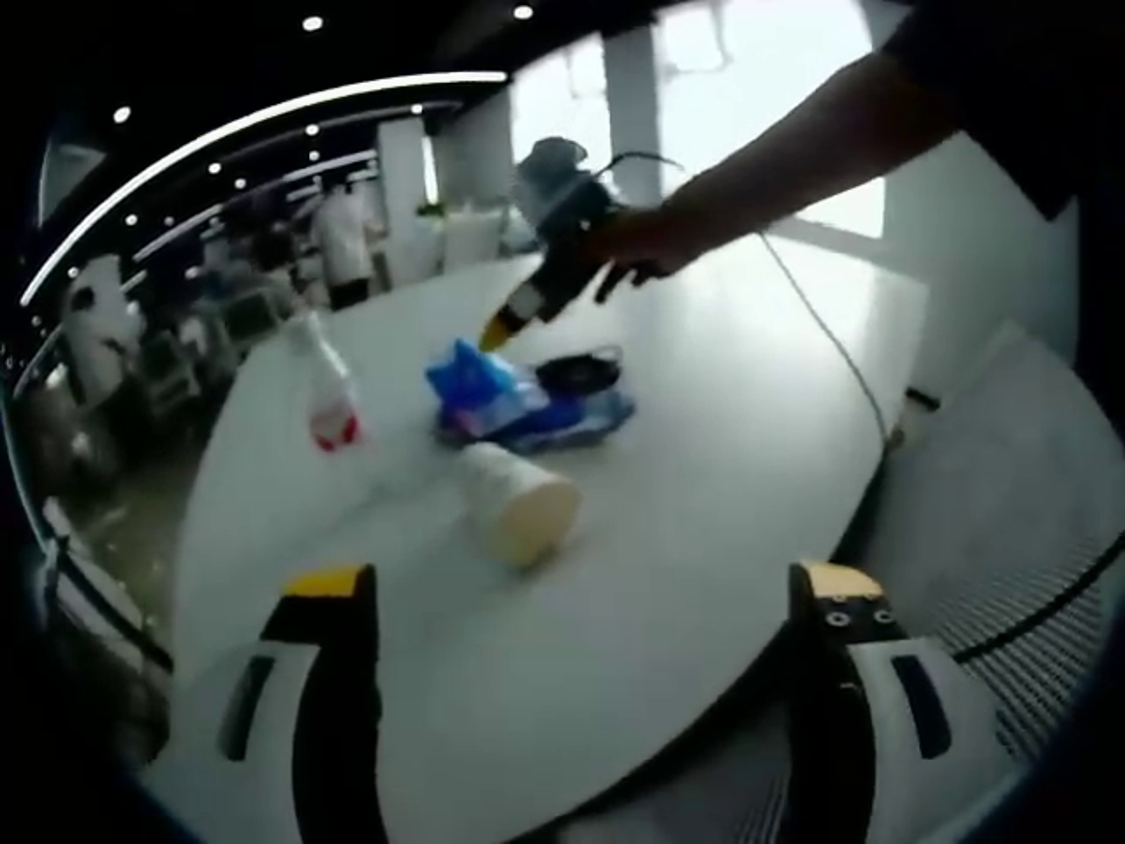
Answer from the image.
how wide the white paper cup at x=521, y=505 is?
My estimate is 8 cm.
